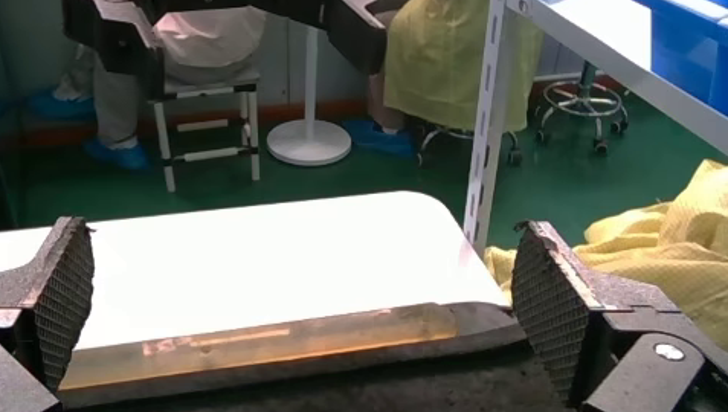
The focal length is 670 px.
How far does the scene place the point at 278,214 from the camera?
31.00 inches

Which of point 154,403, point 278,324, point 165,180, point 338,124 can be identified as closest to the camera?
point 154,403

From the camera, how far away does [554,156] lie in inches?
106.14

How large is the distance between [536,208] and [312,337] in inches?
74.76

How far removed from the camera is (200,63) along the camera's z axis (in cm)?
201.6

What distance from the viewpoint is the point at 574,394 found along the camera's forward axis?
0.429ft

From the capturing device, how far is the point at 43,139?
2468 mm

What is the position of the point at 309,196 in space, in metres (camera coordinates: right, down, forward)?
(-0.199, -0.035, 2.336)

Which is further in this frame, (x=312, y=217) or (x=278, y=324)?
(x=312, y=217)

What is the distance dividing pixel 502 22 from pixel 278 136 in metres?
1.993

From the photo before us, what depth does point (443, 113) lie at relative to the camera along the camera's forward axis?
2.188 m

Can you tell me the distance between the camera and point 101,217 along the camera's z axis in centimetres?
214.9

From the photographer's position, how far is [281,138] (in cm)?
256.8

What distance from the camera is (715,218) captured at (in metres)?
0.724

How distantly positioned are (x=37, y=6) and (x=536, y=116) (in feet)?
6.620

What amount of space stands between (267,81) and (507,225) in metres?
1.093

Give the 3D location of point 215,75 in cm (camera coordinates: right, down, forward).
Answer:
(-48.5, -42.6, 212.6)

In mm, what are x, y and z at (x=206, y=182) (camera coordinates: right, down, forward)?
(-572, -86, 2362)

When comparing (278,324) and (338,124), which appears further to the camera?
(338,124)

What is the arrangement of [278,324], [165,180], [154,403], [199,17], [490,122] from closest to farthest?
[154,403] < [278,324] < [490,122] < [199,17] < [165,180]

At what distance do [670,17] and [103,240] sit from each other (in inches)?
22.95

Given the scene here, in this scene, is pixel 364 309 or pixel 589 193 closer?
pixel 364 309

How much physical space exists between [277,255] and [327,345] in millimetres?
168
